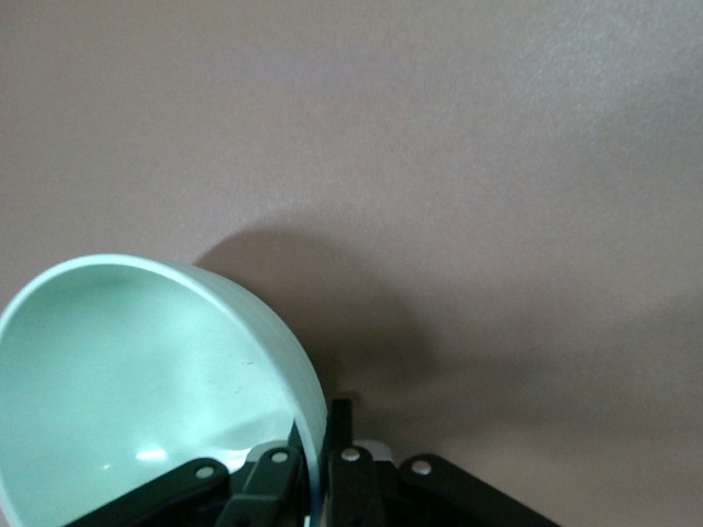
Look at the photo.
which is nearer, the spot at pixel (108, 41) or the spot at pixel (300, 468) The spot at pixel (300, 468)
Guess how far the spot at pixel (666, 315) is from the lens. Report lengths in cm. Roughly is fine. 13 cm
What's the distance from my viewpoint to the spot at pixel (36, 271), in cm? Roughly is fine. 22 cm
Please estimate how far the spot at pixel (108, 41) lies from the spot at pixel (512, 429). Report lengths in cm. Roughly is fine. 23 cm
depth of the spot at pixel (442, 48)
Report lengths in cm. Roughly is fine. 14 cm
